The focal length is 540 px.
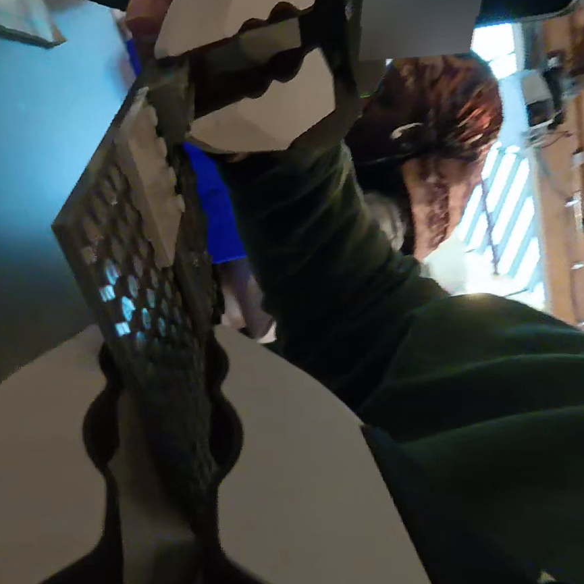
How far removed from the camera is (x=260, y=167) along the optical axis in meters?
0.36

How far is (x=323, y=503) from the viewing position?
78mm

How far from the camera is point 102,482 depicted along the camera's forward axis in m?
0.07

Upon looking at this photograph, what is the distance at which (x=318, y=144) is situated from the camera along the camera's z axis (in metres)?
0.25

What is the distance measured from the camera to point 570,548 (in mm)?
256

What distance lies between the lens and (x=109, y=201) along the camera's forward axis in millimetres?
113

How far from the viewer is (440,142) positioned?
0.87m

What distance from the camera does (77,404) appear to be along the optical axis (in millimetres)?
89

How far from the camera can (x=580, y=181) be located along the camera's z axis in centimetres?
532.5
